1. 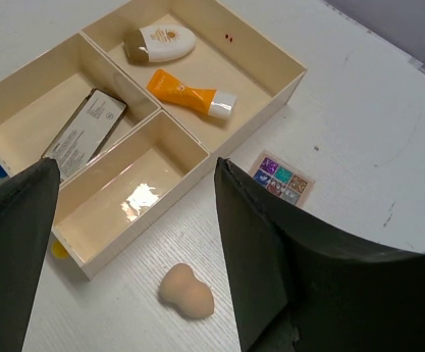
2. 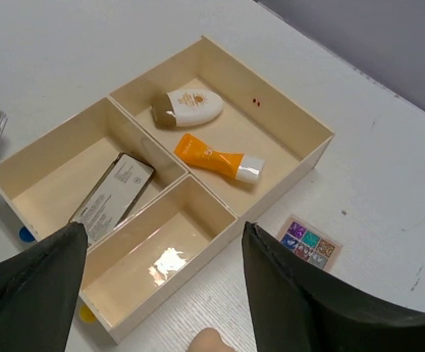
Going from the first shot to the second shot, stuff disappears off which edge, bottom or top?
bottom

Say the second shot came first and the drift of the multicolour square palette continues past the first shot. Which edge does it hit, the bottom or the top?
the top

